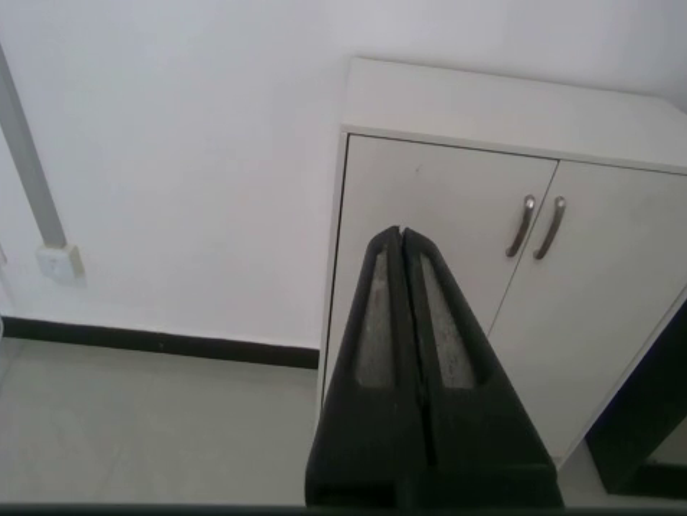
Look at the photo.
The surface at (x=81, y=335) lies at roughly 115 cm from the camera.
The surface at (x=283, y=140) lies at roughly 83 cm from the camera.
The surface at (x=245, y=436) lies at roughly 104 cm from the camera.
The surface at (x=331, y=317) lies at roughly 69 cm from the camera.
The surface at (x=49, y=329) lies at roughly 115 cm from the camera.
